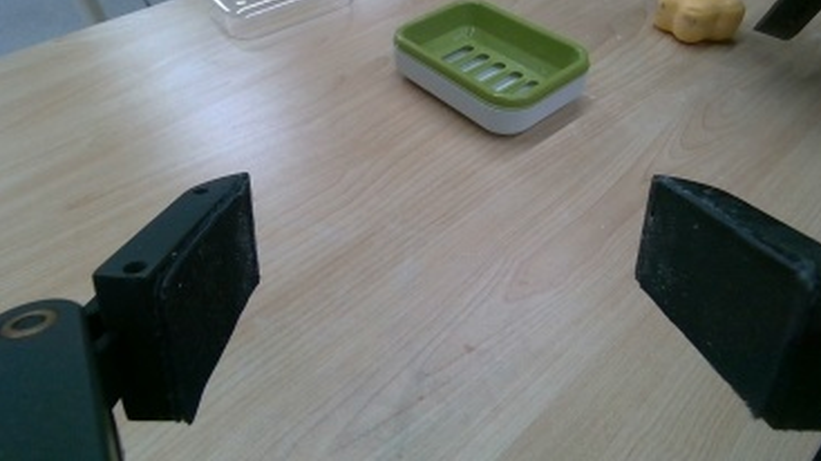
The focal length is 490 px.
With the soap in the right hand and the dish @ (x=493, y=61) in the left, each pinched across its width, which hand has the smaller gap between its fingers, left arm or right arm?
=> right arm
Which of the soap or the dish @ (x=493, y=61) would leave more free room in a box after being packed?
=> the soap
